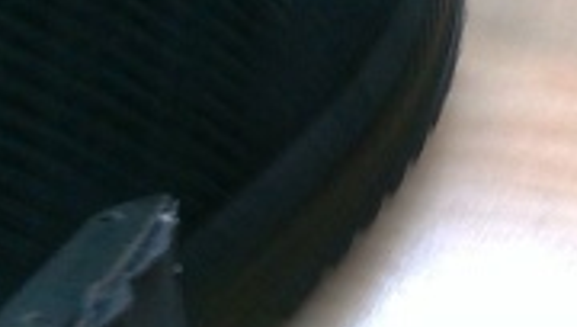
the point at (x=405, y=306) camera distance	15.3 cm.
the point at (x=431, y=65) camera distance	16.5 cm.
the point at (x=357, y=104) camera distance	14.7 cm.
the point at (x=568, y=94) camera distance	17.5 cm.
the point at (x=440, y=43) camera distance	17.0 cm.
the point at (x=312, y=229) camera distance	14.6 cm.
